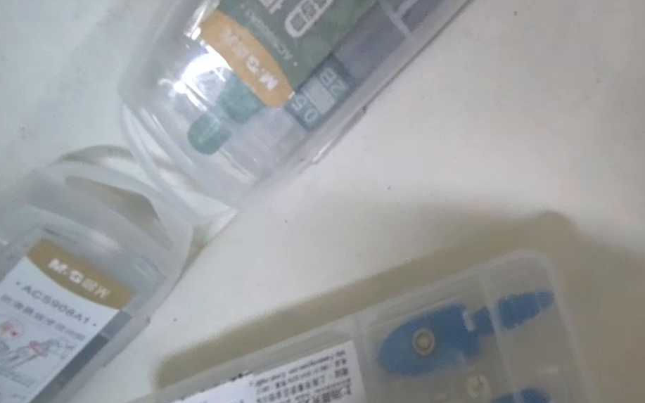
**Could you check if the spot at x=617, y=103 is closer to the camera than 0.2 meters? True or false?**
true

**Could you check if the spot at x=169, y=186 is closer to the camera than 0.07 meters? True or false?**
false

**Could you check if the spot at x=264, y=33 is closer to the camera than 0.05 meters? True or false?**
false

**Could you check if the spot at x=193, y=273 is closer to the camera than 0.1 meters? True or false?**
false

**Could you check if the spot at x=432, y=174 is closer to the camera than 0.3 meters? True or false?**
true

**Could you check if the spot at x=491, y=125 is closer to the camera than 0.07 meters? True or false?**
false

